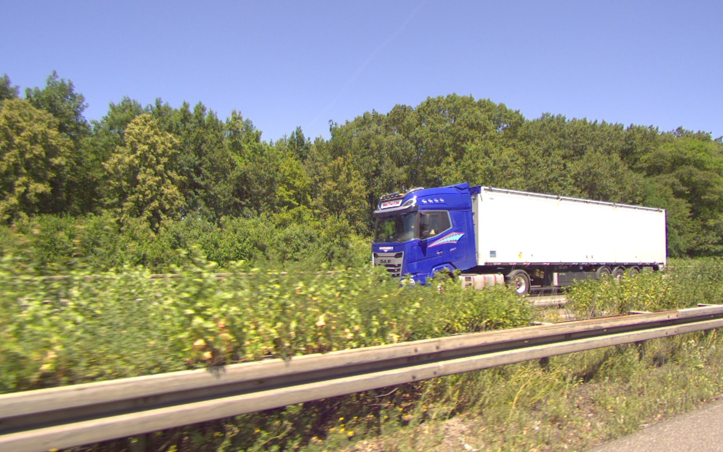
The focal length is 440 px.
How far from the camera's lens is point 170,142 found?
37344 mm

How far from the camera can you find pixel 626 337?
17.1ft

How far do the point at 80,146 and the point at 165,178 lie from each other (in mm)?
13948

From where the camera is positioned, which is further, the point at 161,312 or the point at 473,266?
the point at 473,266

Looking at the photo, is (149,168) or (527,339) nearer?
(527,339)

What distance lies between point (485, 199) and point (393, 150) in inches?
1834

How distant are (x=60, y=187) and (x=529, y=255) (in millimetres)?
44041

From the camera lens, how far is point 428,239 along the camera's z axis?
15510 millimetres

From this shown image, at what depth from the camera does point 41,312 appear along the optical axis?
2.60 m

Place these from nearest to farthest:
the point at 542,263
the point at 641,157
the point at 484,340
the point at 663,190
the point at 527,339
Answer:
the point at 484,340
the point at 527,339
the point at 542,263
the point at 663,190
the point at 641,157

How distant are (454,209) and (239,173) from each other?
28.4 meters

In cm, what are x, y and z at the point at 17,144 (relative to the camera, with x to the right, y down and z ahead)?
(-2497, -566, 3066)

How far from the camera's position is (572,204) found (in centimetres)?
1923

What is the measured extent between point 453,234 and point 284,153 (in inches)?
1242

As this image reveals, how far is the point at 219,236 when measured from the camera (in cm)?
2417

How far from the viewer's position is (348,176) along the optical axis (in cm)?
4694

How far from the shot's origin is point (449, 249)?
1519 cm

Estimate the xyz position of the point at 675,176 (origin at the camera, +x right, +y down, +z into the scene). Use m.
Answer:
(47.25, -7.06, 68.11)

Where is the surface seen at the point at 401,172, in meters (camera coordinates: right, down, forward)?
(5.42, -7.02, 60.38)

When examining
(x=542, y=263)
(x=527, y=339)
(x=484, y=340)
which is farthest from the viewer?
(x=542, y=263)

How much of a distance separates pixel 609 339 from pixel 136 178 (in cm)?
3748

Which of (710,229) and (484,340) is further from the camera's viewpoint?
(710,229)

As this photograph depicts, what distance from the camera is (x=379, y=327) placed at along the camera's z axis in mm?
3301
